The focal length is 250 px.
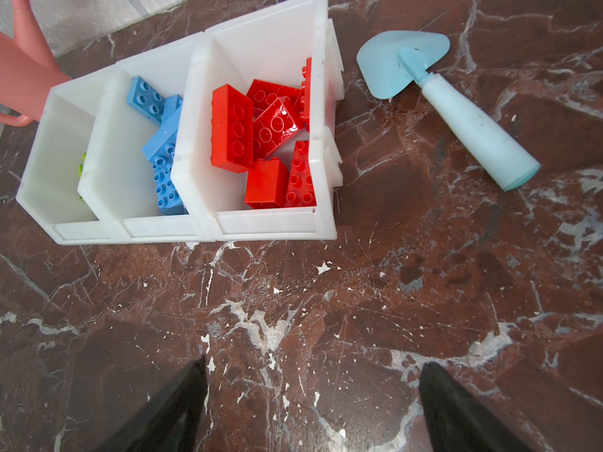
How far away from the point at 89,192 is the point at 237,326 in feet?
0.618

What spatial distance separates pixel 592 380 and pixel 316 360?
7.11 inches

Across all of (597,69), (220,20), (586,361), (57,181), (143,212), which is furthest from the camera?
(220,20)

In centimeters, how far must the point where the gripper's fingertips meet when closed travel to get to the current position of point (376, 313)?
12.9

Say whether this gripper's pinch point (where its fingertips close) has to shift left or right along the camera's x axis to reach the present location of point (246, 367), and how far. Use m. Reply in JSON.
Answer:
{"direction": "left", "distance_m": 0.052}

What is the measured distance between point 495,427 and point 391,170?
19.6 cm

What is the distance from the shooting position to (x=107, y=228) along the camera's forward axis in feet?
0.921

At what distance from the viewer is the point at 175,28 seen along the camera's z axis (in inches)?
16.01

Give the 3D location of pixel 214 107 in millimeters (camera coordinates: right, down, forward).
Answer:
(-76, -96, 225)

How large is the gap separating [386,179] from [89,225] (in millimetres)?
327

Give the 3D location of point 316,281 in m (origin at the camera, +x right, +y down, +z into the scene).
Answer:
(0.014, 0.047, 0.231)

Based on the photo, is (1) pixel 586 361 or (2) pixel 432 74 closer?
(1) pixel 586 361

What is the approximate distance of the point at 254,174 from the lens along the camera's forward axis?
0.239 m

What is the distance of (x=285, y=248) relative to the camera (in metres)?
0.250

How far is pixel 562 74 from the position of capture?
196 mm

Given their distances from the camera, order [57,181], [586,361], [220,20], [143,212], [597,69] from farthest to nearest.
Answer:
1. [220,20]
2. [57,181]
3. [143,212]
4. [597,69]
5. [586,361]

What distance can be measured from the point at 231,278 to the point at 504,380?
23.6 centimetres

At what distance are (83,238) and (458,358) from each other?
406 mm

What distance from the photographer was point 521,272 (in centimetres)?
17.8

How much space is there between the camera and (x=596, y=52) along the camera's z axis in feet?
0.628

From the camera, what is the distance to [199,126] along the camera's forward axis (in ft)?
0.717

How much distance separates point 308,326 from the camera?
22.5 cm

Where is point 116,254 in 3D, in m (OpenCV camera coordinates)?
(-0.237, 0.034, 0.336)

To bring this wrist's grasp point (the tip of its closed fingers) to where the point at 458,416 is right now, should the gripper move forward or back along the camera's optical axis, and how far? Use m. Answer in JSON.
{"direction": "back", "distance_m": 0.026}

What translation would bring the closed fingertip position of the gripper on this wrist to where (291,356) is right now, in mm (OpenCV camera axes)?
(-10, 57, 130)

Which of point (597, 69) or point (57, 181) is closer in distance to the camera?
point (597, 69)
